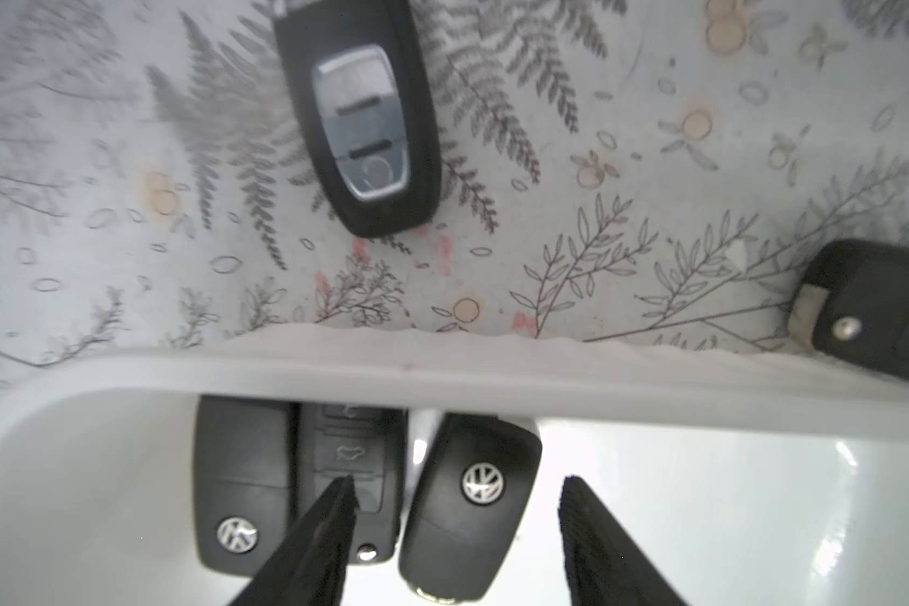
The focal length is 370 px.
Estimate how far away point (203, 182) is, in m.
0.120
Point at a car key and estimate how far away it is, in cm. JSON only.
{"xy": [472, 505], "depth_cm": 11.1}
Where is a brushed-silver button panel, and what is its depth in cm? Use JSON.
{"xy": [359, 106], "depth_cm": 10.0}
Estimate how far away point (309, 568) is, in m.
0.068
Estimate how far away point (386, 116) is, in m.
0.100
